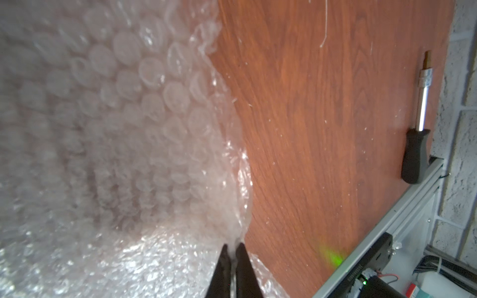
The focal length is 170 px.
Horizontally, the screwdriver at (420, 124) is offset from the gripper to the right.
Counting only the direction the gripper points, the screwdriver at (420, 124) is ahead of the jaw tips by 17.6cm.
